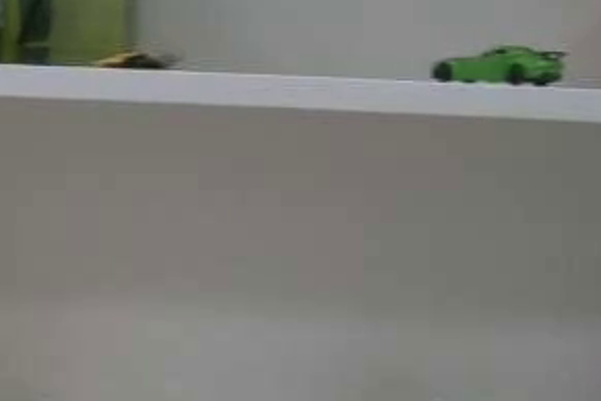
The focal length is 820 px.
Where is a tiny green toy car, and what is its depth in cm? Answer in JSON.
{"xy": [517, 67], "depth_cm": 49.7}
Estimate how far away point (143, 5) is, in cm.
68.6
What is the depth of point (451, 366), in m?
0.74
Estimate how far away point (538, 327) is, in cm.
72.6
